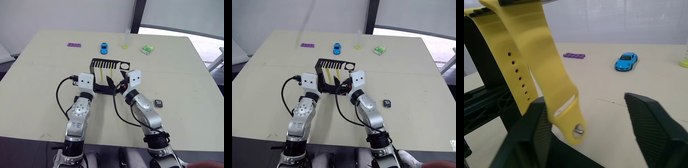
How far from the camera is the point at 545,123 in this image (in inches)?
2.83

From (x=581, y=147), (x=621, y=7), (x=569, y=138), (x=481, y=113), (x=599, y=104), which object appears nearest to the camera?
(x=569, y=138)

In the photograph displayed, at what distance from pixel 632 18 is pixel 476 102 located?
2.625ft

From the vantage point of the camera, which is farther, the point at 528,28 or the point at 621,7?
the point at 621,7

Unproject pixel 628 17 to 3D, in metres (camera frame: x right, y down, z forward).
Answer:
(0.273, -0.355, 0.724)

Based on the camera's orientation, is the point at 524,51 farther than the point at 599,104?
No

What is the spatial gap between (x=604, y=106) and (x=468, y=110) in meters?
0.203

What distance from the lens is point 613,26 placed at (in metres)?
0.782

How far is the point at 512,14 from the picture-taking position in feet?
0.204

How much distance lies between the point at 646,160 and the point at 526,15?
97mm

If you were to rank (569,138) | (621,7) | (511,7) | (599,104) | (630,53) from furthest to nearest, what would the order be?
(621,7) → (630,53) → (599,104) → (569,138) → (511,7)

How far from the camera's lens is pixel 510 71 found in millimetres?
108

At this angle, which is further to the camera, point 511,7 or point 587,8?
point 587,8

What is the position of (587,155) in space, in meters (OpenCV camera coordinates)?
(0.014, 0.092, 0.177)

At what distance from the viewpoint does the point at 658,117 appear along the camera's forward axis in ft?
0.213

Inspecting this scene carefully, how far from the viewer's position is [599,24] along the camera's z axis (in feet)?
2.677

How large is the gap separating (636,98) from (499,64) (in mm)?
100

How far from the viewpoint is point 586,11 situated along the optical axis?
2.698ft

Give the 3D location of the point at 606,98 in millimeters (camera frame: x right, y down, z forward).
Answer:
(59, 28, 276)

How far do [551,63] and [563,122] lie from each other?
36 millimetres

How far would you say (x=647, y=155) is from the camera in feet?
0.236

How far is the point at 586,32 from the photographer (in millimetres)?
883

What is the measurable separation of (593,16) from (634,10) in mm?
231
